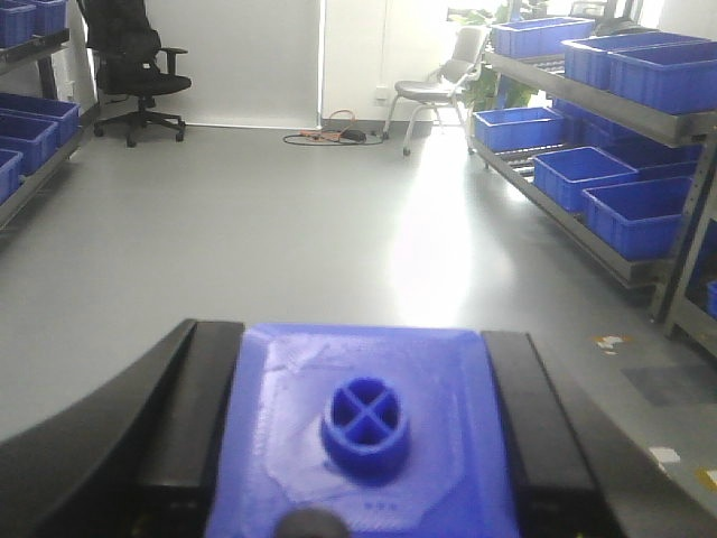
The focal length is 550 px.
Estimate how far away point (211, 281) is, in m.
2.129
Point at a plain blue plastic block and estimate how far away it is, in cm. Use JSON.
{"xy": [370, 425], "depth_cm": 8.1}
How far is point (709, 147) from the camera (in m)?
1.796
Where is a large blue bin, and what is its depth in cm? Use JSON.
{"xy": [670, 79], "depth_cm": 183.7}
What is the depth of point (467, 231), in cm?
268.2
